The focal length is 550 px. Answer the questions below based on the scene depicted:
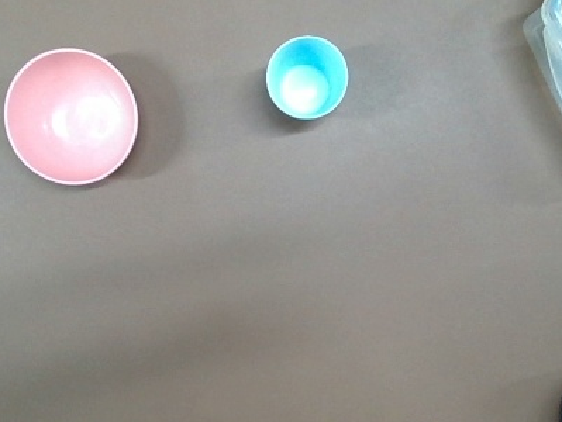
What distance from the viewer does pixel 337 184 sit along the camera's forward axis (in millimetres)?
598

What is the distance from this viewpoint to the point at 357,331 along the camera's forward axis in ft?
2.004

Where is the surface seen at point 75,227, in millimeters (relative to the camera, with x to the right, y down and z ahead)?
(-230, 18, 608)

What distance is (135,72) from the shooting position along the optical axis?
593 mm

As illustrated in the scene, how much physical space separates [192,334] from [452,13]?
45.0 centimetres

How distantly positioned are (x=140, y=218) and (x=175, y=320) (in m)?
0.121

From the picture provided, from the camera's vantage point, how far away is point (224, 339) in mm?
615

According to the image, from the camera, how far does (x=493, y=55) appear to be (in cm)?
58.4

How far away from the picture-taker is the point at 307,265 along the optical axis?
1.988 feet

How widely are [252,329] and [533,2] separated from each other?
0.465 meters

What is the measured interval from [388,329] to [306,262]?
12.1 centimetres

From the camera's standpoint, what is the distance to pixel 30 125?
1.862 ft

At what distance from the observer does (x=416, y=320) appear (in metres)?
0.609

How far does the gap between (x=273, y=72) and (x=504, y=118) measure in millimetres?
254

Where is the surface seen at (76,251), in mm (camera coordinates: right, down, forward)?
(-229, 45, 610)

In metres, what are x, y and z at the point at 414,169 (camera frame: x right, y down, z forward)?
(0.146, -0.045, 0.596)

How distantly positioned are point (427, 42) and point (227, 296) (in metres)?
0.350

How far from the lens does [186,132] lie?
59.7 cm
